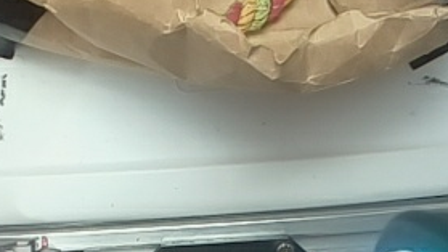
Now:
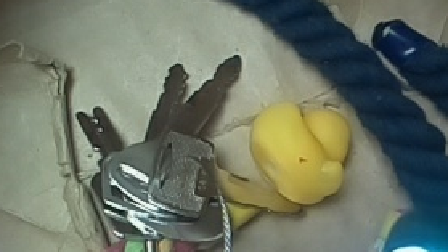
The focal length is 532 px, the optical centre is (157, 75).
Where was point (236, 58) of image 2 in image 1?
out of view
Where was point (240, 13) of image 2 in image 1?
out of view
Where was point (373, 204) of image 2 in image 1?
out of view
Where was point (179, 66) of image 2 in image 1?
out of view
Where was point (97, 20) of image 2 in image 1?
out of view
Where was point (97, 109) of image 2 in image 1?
out of view
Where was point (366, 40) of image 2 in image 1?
out of view
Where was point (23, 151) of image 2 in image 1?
out of view
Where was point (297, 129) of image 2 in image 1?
out of view
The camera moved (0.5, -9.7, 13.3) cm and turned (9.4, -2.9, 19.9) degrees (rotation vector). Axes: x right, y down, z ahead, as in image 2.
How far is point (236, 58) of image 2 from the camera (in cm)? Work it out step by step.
Match in image 1: out of view, so can't triangulate
Depth: about 18.6 cm
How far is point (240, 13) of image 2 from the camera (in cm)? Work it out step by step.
Match in image 1: out of view, so can't triangulate
Depth: about 19.0 cm
